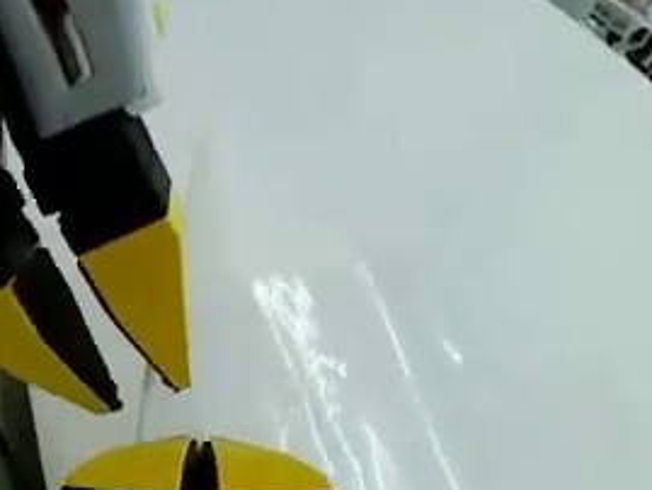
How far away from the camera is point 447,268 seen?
0.322 m

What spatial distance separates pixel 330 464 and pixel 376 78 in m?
0.367

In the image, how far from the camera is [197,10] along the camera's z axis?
0.468 metres

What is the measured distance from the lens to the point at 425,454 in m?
0.230

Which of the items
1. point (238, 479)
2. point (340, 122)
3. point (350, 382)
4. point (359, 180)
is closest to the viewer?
point (238, 479)

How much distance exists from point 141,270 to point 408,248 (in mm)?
240

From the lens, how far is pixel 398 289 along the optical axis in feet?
0.971

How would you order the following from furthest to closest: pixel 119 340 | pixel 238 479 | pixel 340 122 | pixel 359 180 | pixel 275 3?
1. pixel 275 3
2. pixel 340 122
3. pixel 359 180
4. pixel 119 340
5. pixel 238 479

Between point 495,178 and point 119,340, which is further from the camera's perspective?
point 495,178

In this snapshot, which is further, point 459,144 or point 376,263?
point 459,144

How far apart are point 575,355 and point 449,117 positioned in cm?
25.2

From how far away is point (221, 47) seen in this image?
1.405ft

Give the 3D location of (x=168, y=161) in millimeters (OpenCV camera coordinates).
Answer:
(-98, -52, 305)

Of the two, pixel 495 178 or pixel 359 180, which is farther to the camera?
pixel 495 178

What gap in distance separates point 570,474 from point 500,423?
5.8 cm

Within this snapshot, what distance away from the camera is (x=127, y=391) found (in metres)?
0.201

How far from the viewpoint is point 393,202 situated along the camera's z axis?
34.9cm

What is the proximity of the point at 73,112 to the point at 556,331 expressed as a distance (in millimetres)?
320

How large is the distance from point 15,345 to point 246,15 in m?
0.472

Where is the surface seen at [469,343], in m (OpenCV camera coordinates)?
(0.085, 0.057, 0.286)

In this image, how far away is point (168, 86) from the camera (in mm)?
361

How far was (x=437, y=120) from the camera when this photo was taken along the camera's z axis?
45.2 cm

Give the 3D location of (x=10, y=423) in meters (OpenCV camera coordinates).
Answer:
(-0.127, 0.081, 0.178)
